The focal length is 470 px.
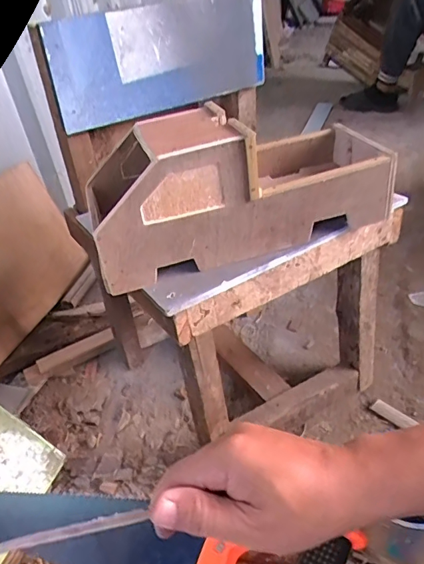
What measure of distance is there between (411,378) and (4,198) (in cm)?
98.3

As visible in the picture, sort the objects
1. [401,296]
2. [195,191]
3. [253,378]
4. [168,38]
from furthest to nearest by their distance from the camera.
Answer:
[401,296] > [253,378] > [168,38] > [195,191]

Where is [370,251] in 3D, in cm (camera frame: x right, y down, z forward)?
(24.5, -4.6, 73.4)

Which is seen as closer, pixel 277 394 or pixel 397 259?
pixel 277 394

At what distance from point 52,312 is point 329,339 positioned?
68.4 centimetres

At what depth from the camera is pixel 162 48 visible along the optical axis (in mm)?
729

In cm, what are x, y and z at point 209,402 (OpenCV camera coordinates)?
(-0.4, 17.9, 69.7)

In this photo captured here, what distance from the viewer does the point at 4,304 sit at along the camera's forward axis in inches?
42.35

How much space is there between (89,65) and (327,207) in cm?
39.9

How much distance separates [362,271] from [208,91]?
39.4 cm

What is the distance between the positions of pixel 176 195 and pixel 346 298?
411 mm

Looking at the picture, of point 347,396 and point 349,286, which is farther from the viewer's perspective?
point 347,396

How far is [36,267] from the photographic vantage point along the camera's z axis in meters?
1.155

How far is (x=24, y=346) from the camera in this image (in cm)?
107.2

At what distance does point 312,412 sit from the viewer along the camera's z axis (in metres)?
0.851

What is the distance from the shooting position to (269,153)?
0.704m

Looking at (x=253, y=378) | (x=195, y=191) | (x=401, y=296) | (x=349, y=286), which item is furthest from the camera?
(x=401, y=296)

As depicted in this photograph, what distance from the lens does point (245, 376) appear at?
913mm

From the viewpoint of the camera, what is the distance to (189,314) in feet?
1.932

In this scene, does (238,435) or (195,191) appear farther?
(195,191)

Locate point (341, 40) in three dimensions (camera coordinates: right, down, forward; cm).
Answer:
(47.9, -89.4, 178.7)

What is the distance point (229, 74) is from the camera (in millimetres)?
813

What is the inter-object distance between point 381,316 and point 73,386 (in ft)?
2.332
